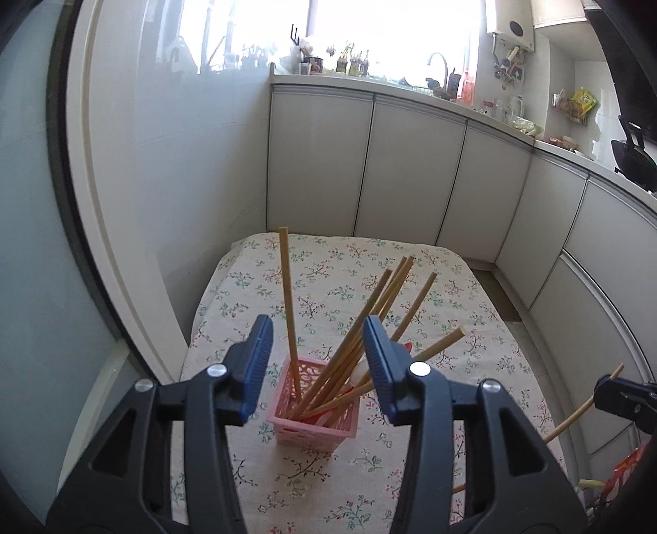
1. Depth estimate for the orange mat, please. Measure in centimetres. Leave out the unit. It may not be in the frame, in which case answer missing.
missing
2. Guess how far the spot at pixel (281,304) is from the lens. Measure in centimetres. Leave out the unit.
44.0
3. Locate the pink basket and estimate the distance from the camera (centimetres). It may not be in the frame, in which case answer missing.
(315,431), 17.4 centimetres
